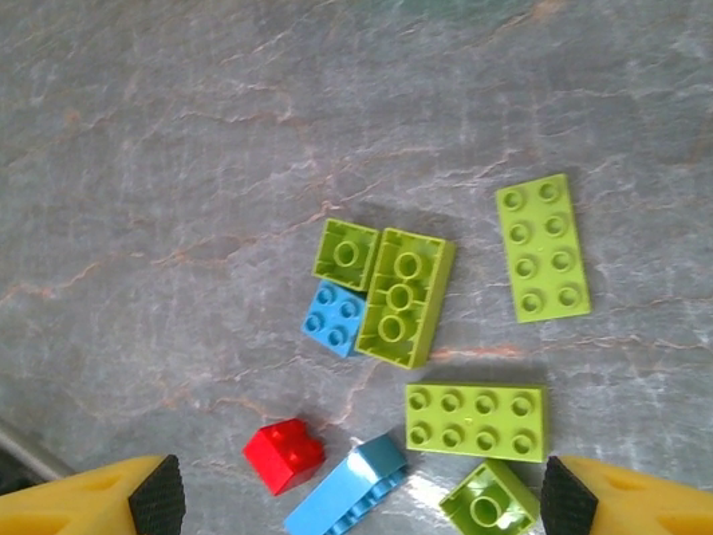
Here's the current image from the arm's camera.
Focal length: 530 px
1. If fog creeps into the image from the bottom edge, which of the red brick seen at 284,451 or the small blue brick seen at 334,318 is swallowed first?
the red brick
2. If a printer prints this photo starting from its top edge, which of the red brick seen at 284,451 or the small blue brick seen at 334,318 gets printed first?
the small blue brick
